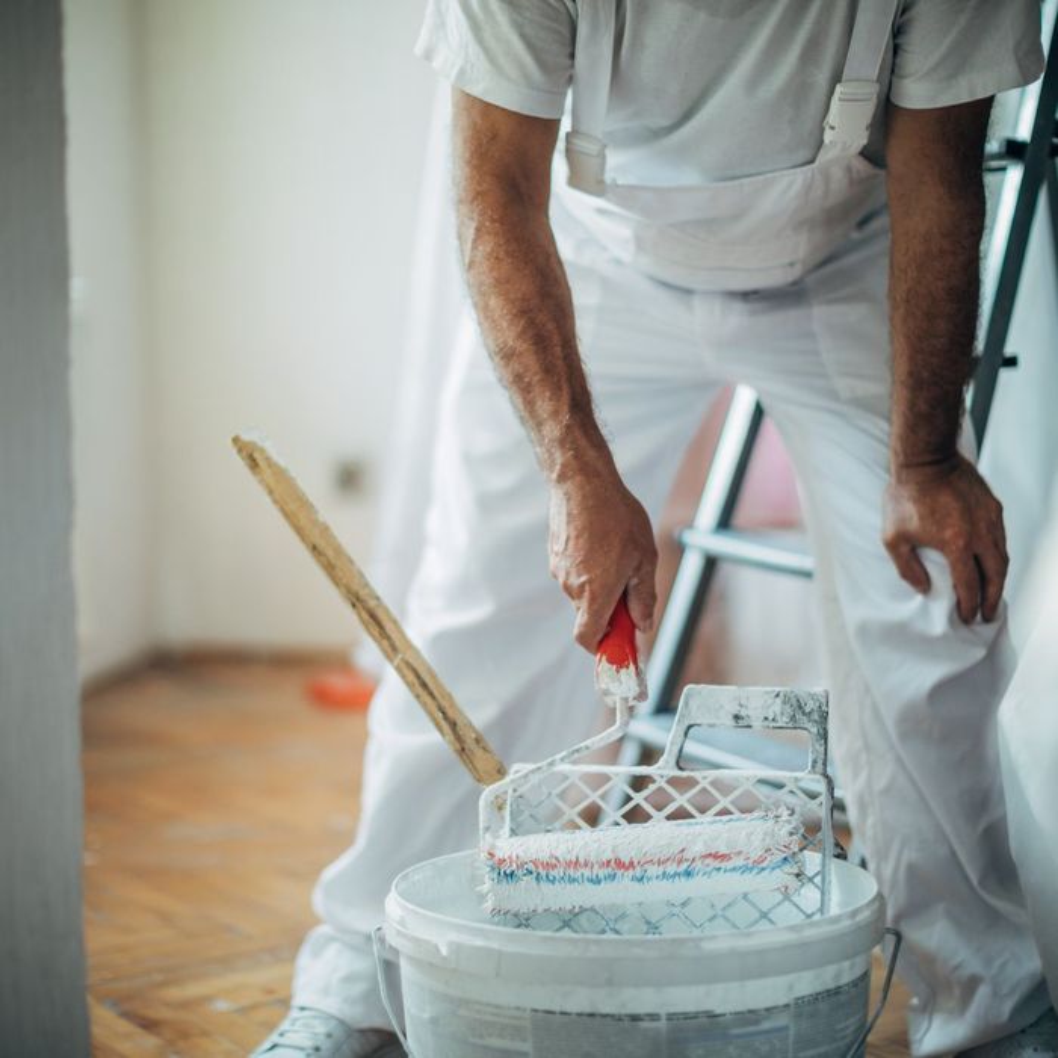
Tell me: the overall strap buckle near <850, 117> or the orange object on floor near <342, 689>, which is nearer the camera?
the overall strap buckle

Give me a length estimate for the orange object on floor near <342, 689>.
0.11 m

Looking at this picture, how long is the overall strap buckle near <850, 117>?
0.06 m

camera to the paint-stained stick near <374, 612> distance pls
1.88 m

Hey, how wide's the overall strap buckle near <850, 117>?
0.04 m

